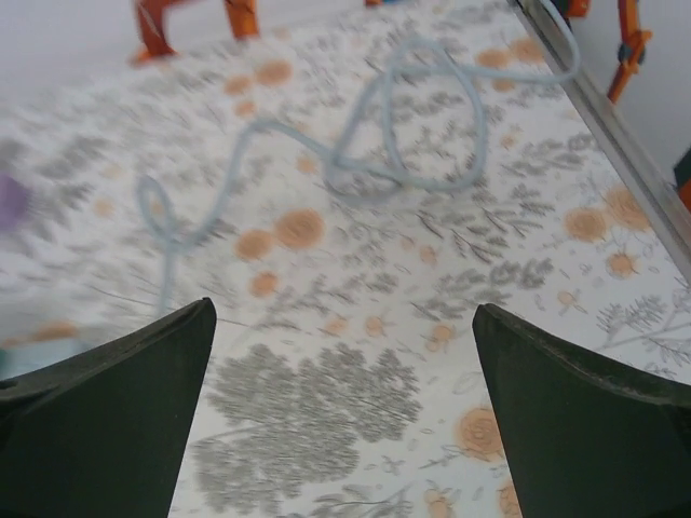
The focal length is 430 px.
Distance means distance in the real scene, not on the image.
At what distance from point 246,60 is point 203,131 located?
106 millimetres

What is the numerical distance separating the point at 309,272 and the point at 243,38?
0.33 meters

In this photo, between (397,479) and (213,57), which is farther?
(213,57)

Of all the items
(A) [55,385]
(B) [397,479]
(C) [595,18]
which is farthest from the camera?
(C) [595,18]

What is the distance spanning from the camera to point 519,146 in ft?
1.19

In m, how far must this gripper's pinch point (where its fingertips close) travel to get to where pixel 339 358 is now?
0.16

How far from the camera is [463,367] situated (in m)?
0.28

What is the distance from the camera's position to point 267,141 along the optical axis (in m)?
0.40

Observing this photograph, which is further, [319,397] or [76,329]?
[76,329]

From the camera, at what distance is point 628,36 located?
0.38 meters

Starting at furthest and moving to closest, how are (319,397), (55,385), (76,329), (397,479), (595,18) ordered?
(595,18)
(76,329)
(319,397)
(397,479)
(55,385)

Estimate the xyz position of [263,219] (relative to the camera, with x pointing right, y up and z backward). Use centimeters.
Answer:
(-7.1, 3.2, -36.1)

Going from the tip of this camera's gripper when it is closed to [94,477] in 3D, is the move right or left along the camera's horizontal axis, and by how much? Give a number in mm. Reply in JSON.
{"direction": "left", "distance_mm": 46}

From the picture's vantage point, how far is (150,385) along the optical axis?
10.2 cm

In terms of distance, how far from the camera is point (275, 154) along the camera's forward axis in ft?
1.29

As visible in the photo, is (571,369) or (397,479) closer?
(571,369)

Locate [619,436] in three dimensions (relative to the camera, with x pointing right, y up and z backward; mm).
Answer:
(45, -30, -70)

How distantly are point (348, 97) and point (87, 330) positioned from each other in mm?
310

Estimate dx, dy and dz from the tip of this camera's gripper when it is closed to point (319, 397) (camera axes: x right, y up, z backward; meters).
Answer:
(-0.018, -0.075, -0.136)

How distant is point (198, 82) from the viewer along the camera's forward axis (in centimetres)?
46.1

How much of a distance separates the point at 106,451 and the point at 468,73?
0.43 metres

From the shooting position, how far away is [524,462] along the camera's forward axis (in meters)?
0.11

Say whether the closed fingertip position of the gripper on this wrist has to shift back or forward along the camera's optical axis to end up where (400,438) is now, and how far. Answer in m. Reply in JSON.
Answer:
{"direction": "forward", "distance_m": 0.117}

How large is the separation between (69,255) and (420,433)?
32.9 cm

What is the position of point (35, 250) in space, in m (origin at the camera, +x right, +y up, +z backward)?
(-0.282, 0.006, -0.379)

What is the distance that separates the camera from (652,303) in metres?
0.28

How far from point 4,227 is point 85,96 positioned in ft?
0.57
